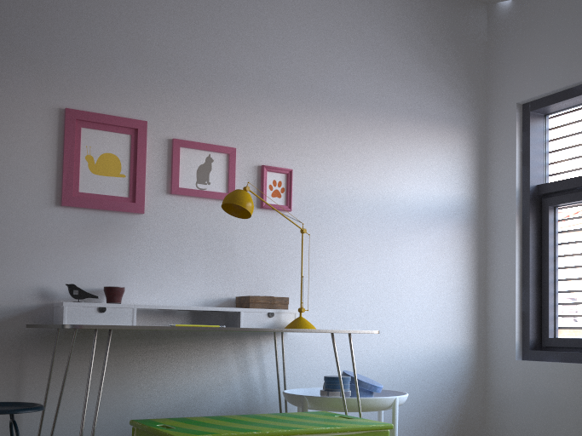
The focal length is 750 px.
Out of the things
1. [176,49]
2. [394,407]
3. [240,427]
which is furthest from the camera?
[176,49]

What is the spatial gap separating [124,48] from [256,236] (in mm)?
1090

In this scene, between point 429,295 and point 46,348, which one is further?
point 429,295

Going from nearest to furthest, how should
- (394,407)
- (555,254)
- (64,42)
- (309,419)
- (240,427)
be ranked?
(240,427), (309,419), (394,407), (64,42), (555,254)

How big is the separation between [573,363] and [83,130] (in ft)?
9.07

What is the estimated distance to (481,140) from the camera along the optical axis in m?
4.69

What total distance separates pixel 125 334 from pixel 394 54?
222cm

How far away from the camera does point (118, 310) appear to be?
129 inches

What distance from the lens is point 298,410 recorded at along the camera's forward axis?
144 inches

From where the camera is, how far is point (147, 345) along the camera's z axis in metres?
3.53

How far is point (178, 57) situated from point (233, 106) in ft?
1.16

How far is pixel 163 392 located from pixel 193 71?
157cm

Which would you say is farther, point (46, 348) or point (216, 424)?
point (46, 348)

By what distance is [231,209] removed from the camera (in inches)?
137

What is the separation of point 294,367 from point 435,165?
1.50 m

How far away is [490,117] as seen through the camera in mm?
4705

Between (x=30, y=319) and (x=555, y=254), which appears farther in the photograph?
(x=555, y=254)

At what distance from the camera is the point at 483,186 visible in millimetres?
4658

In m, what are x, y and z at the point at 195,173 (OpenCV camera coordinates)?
(-0.46, -0.21, 3.75)

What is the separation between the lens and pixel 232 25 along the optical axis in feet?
13.0

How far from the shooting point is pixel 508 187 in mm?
4499

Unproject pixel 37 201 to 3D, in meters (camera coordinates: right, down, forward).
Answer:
(-1.11, -0.07, 3.39)

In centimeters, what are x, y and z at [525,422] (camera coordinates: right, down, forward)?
(134, 117, 417)
